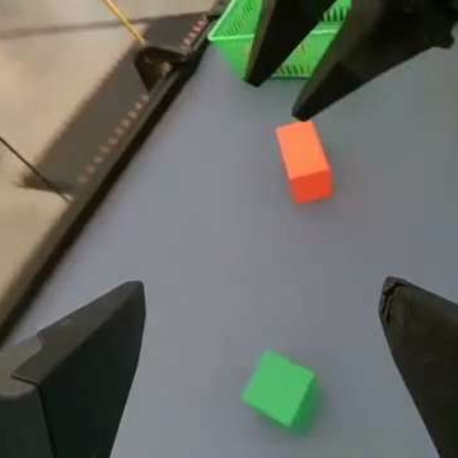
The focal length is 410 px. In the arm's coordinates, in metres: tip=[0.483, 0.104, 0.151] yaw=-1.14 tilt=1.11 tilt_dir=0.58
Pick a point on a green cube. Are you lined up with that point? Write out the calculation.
Green cube: at (280, 387)
Spot straight below the gripper: (324, 451)
Offset right in the picture ≈ -0.015 m
Offset up in the picture ≈ 0.025 m
Picture right, in the arm's axes = (cos(yaw), sin(yaw)) = (cos(-1.14), sin(-1.14)) = (0.418, -0.909)
Picture up, in the arm's axes = (-sin(yaw), cos(yaw)) = (0.909, 0.418)
Move = offset right × picture right + offset up × picture up = -0.015 × (0.418, -0.909) + 0.025 × (0.909, 0.418) = (0.016, 0.024) m
Target = tip + move = (0.483, 0.104) + (0.016, 0.024) = (0.499, 0.128) m
Distance to move = √(0.016² + 0.024²) = 0.029 m
Lined up (within 0.02 m)? 0.029 ≥ 0.02, so no
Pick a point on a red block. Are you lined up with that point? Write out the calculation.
Red block: at (305, 162)
Spot straight below the gripper: (324, 451)
Offset right in the picture ≈ 0.021 m (as if seen from straight overhead; perspective puts the point's pixel left of the landing spot)
Offset up in the picture ≈ 0.185 m
Picture right, in the arm's axes = (cos(yaw), sin(yaw)) = (cos(-1.14), sin(-1.14)) = (0.418, -0.909)
Picture up, in the arm's axes = (-sin(yaw), cos(yaw)) = (0.909, 0.418)
Move = offset right × picture right + offset up × picture up = 0.021 × (0.418, -0.909) + 0.185 × (0.909, 0.418) = (0.177, 0.058) m
Target = tip + move = (0.483, 0.104) + (0.177, 0.058) = (0.660, 0.162) m
Distance to move = √(0.177² + 0.058²) = 0.186 m
Lined up (within 0.02 m)? 0.186 ≥ 0.02, so no
